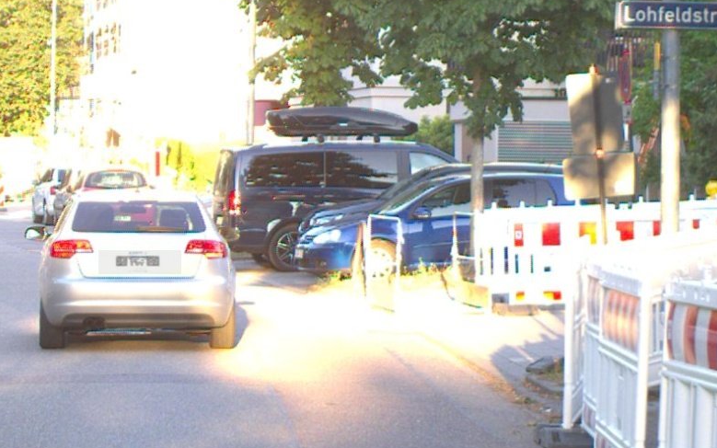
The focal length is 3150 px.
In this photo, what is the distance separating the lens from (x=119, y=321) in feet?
88.9

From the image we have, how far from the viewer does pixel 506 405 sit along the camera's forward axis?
844 inches

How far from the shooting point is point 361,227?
42173 mm

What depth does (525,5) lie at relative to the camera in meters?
39.4

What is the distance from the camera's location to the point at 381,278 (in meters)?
40.9

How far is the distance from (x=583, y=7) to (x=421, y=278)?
3.98 meters

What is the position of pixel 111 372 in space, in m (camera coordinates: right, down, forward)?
(-1.90, 1.14, 24.34)

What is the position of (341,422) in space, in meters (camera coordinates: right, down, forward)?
(-0.11, 1.23, 19.60)

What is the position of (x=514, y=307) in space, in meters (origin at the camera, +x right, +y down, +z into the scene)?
(1.72, 0.92, 34.84)

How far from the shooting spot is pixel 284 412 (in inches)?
797

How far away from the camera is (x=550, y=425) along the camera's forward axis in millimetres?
19944

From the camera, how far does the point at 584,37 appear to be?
132 ft

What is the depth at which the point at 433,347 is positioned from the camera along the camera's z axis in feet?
94.1
